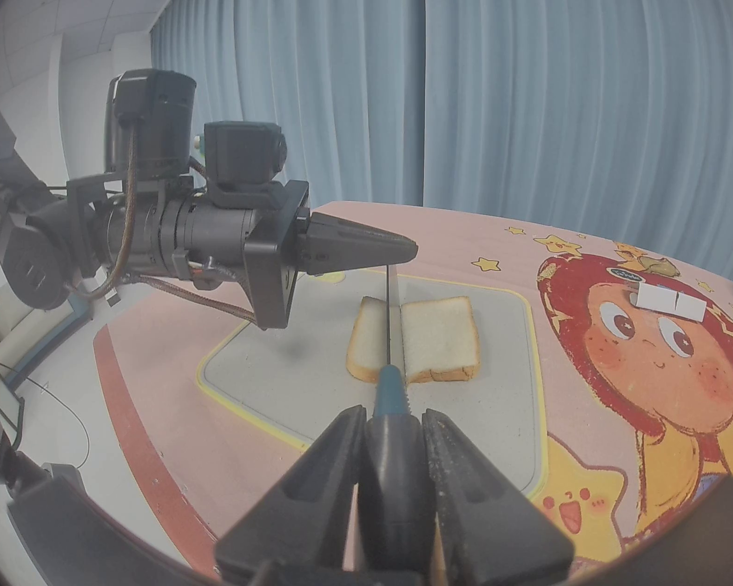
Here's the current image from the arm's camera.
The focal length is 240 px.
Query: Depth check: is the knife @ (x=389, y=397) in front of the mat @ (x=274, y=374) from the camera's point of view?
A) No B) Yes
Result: B) Yes
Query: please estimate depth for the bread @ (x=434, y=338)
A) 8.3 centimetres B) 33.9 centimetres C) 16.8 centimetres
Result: C) 16.8 centimetres
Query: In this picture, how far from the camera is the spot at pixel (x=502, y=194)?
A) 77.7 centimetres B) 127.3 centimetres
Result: A) 77.7 centimetres
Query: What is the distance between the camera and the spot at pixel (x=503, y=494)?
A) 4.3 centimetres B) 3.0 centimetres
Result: A) 4.3 centimetres
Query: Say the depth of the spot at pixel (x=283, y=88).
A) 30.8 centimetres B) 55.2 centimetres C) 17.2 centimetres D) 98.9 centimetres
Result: D) 98.9 centimetres
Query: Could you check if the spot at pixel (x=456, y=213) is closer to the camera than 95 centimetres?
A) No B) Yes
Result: B) Yes
